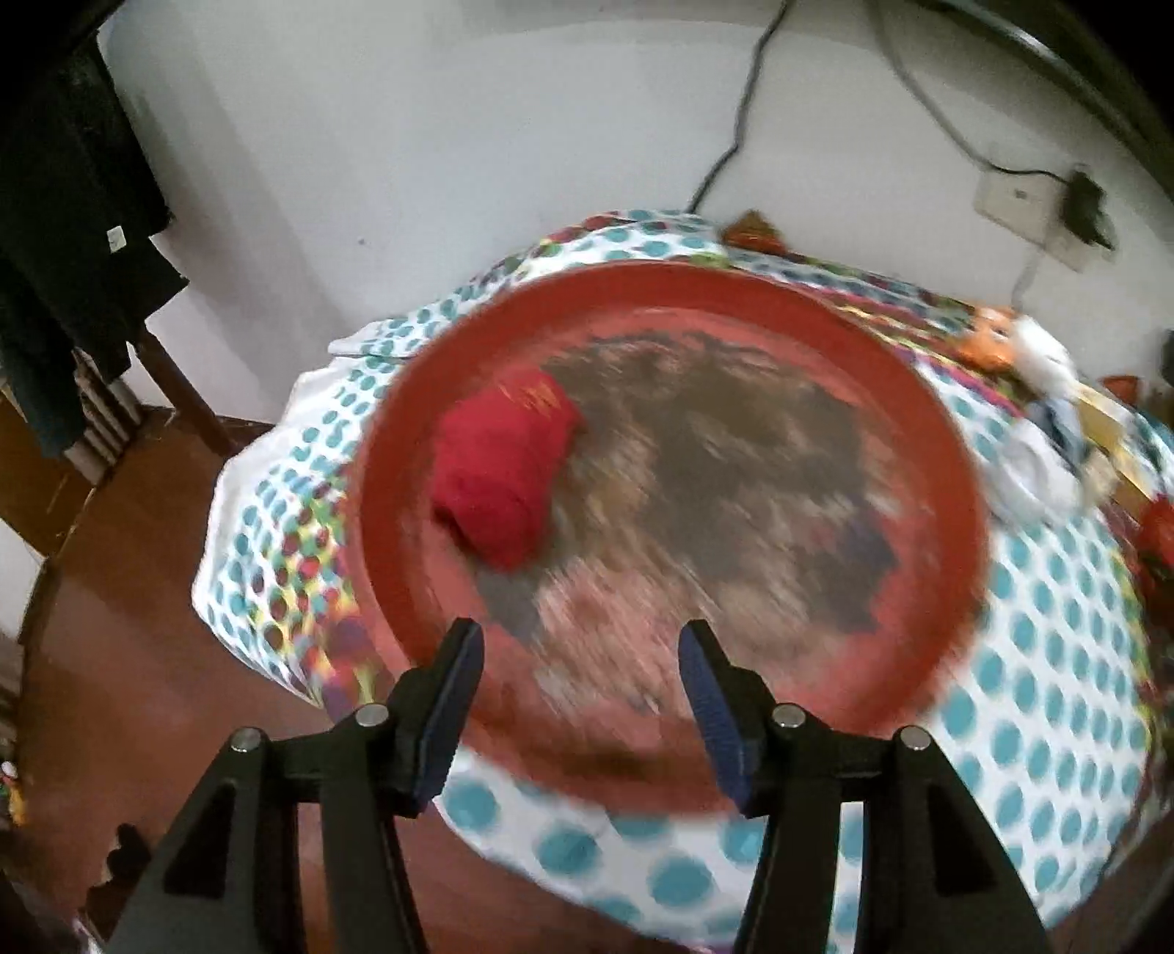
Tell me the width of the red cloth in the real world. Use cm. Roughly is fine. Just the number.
6

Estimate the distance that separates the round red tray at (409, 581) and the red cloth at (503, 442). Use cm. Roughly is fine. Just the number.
8

